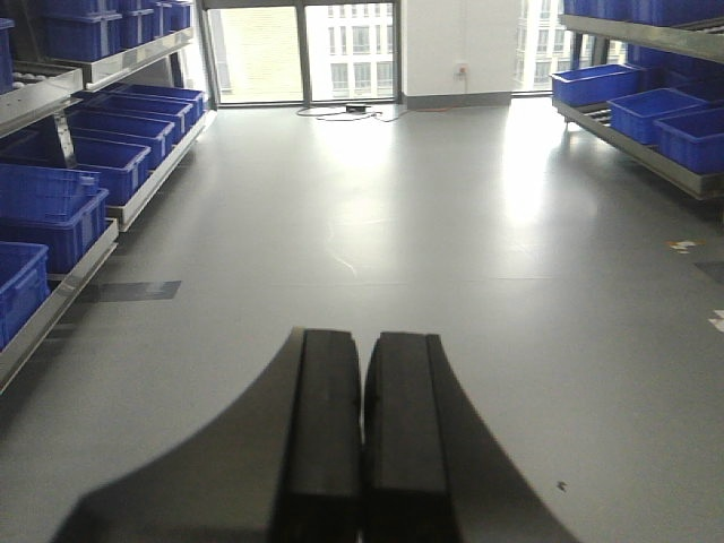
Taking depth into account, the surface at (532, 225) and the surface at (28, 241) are 1.91 m apart.
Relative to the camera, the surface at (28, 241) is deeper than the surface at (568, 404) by 0.24 m.
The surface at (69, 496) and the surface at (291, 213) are 1.65 m apart.
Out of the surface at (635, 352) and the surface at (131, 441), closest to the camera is the surface at (131, 441).
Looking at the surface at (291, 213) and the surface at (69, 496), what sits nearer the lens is the surface at (69, 496).
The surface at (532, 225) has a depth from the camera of 2.44 m.
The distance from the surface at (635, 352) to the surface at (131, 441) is 1.37 m.
